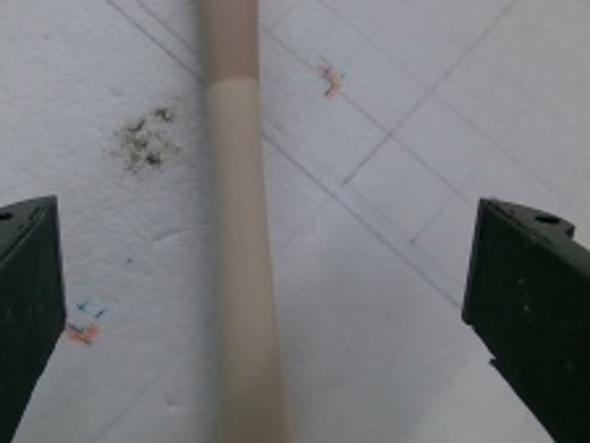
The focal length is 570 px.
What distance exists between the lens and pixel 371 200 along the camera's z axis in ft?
0.523

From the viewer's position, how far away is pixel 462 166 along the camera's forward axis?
0.548 feet

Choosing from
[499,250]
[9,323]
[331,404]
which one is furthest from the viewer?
[331,404]

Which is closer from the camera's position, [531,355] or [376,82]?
[531,355]

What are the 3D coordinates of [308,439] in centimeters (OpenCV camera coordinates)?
(0.3, 5.2, 14.0)

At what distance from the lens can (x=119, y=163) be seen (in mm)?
150

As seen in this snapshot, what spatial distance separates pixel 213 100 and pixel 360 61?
1.78 inches

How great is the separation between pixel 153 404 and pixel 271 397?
2.9 cm

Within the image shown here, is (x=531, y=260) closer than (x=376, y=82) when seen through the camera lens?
Yes

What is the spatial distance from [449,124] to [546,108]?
0.098 feet

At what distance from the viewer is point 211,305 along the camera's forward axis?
14.5 centimetres

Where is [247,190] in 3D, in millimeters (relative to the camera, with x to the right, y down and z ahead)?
(-13, -9, 154)

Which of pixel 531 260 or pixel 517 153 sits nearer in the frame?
pixel 531 260

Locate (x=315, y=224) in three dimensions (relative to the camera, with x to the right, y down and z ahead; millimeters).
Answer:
(5, 1, 155)

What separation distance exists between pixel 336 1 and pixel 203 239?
8.5 cm

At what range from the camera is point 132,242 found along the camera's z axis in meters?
0.145

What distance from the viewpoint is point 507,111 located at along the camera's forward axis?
0.174 m

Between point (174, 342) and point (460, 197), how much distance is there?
3.41 inches

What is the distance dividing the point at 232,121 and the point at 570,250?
0.317ft

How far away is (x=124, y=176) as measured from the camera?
14.9 centimetres

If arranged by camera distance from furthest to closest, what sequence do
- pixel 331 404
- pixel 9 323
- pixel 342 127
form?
1. pixel 342 127
2. pixel 331 404
3. pixel 9 323

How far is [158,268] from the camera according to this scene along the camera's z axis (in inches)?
5.69

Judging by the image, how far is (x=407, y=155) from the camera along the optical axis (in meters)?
0.165
